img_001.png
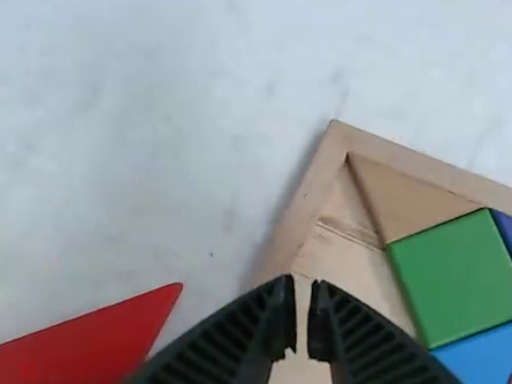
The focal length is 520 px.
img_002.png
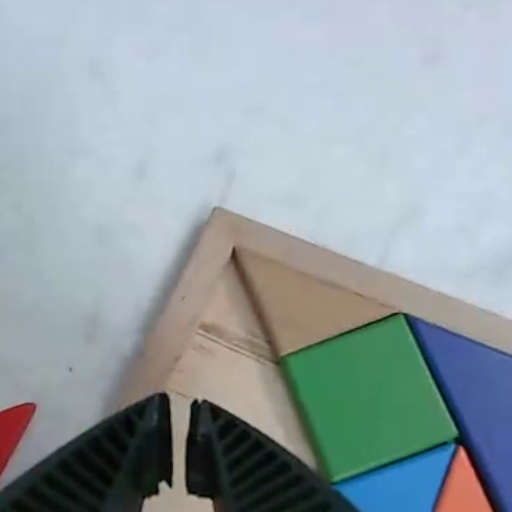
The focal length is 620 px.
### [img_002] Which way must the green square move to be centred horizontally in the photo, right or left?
left

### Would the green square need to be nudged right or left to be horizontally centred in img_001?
left

